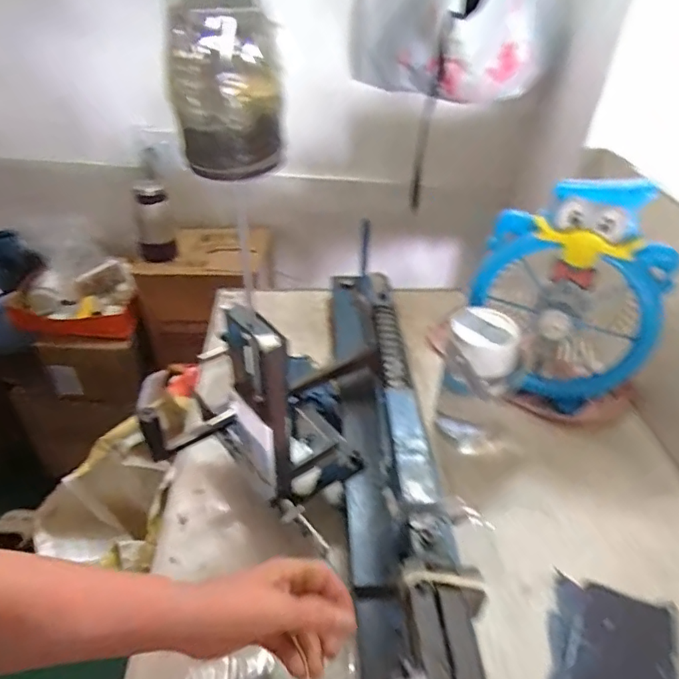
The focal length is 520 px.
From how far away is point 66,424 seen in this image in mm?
1434

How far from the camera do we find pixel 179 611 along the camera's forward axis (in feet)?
1.174

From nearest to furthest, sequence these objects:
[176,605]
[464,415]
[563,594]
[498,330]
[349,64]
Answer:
[176,605] → [563,594] → [498,330] → [464,415] → [349,64]

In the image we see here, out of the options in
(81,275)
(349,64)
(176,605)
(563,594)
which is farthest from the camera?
(81,275)

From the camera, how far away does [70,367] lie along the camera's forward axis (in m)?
1.251

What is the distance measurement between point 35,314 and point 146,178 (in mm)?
386

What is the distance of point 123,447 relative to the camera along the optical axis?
681 mm

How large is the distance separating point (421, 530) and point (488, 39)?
2.188 ft

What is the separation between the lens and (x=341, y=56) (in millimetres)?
1016

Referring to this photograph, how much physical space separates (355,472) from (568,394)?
0.335 meters

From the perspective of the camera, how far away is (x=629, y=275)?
0.595m

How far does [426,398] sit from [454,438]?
0.073 meters

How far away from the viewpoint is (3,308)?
46.72 inches

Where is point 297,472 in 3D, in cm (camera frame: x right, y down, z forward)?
(-4.0, 12.6, 49.5)

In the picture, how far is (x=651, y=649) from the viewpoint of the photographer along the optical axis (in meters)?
0.454

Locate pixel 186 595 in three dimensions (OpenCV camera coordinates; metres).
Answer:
(-0.106, 0.177, 0.364)

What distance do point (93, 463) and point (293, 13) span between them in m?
0.693

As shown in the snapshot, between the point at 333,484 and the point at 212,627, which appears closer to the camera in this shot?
the point at 212,627

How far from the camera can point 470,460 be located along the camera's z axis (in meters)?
0.650

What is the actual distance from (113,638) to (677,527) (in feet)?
1.876

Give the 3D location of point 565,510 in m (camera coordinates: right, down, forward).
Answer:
(0.262, 0.199, 0.601)

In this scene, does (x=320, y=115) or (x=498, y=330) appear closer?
(x=498, y=330)

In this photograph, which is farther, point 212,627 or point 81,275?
point 81,275
